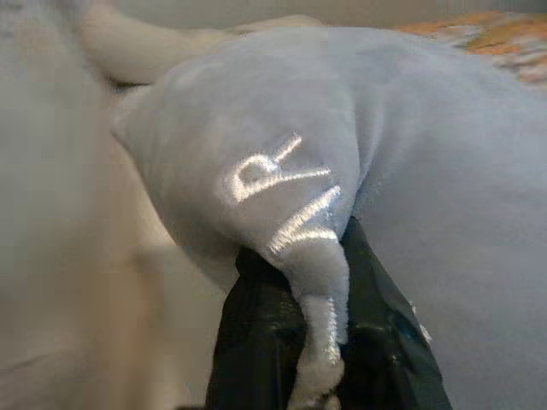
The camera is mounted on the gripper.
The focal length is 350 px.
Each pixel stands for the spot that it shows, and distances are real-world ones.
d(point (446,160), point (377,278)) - 69 millimeters
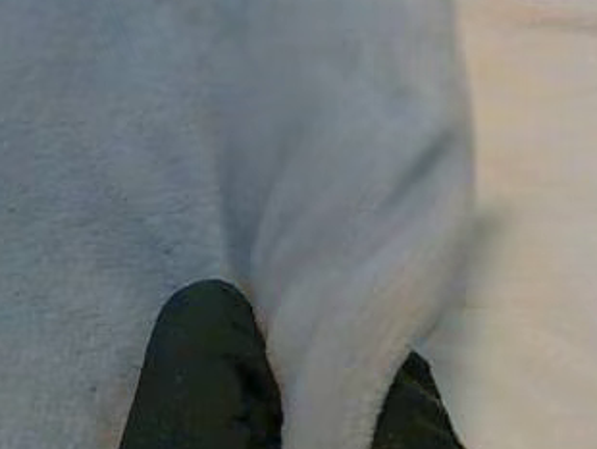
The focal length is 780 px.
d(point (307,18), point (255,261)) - 37 millimeters
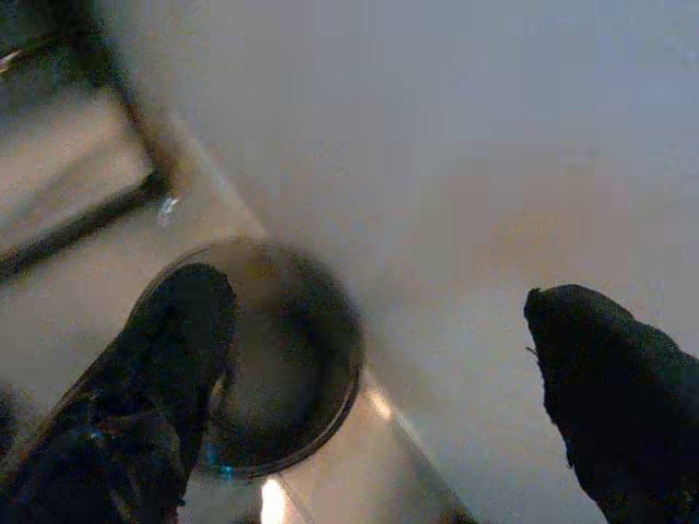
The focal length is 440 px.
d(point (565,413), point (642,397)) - 23 millimeters
